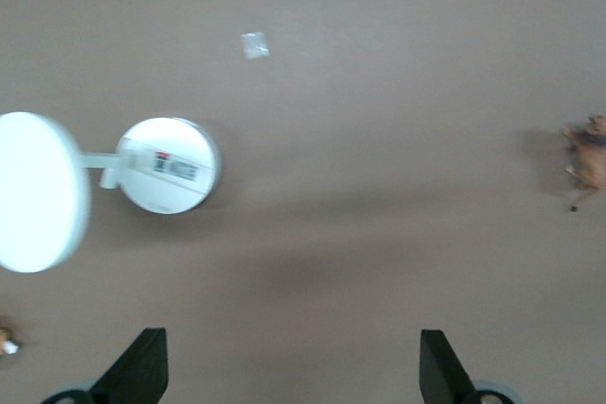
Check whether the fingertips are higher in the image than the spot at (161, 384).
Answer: yes
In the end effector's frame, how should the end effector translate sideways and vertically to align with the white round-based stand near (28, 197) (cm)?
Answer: 20.1 cm to the left, then 3.5 cm up
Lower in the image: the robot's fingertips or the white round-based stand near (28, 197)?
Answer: the robot's fingertips
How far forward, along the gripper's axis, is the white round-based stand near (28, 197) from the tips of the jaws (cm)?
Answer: 14.6 cm
